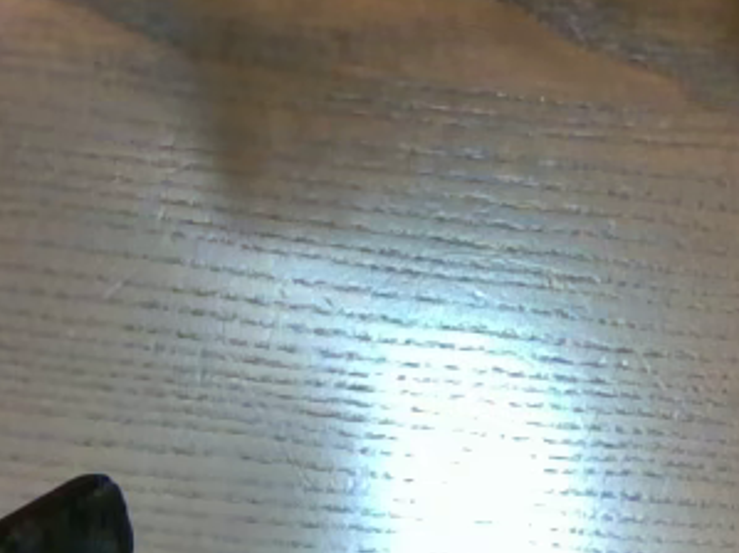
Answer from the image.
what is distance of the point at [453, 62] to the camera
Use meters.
0.130 meters
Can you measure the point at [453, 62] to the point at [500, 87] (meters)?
0.009 meters
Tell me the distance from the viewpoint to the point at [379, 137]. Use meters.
0.136 meters
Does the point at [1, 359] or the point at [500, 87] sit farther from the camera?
the point at [1, 359]
